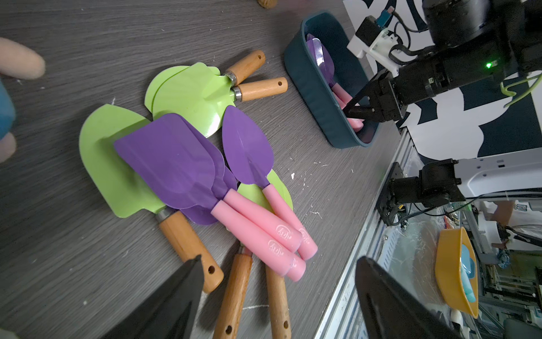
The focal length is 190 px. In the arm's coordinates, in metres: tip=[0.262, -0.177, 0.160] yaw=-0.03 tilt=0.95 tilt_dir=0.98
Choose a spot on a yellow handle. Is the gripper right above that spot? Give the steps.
Yellow handle: pixel (181, 236)
Going straight down, the gripper lands at: (205, 248)
Error right in the image ~ -0.022 m
Error up in the image ~ 0.012 m
Image right, in the arm's axes = (cos(yaw), sin(yaw)) = (cos(-0.03), sin(-0.03)) = (1.000, -0.030)
Image up, in the arm's axes = (-sin(yaw), cos(yaw)) = (0.030, 1.000)
Move = error right * image right + error up * image up = -0.022 * (1.000, -0.030) + 0.012 * (0.030, 1.000) = (-0.022, 0.013) m
Goal = tip + move = (0.262, -0.177) + (-0.022, 0.013) = (0.240, -0.164) m
Length of the move = sqrt((-0.022)**2 + 0.013**2) = 0.026 m
Lined up (within 0.02 m)? 0.026 >= 0.02, so no
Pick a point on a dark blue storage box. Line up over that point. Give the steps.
Dark blue storage box: pixel (320, 25)
Going straight down, the gripper lands at: (205, 248)
Error right in the image ~ 0.177 m
Error up in the image ~ 0.369 m
Image right, in the arm's axes = (cos(yaw), sin(yaw)) = (cos(-0.03), sin(-0.03)) = (1.000, -0.030)
Image up, in the arm's axes = (-sin(yaw), cos(yaw)) = (0.030, 1.000)
Move = error right * image right + error up * image up = 0.177 * (1.000, -0.030) + 0.369 * (0.030, 1.000) = (0.188, 0.364) m
Goal = tip + move = (0.262, -0.177) + (0.188, 0.364) = (0.450, 0.187) m
Length of the move = sqrt(0.188**2 + 0.364**2) = 0.410 m
Lined up before the move (within 0.02 m)? 0.410 >= 0.02, so no
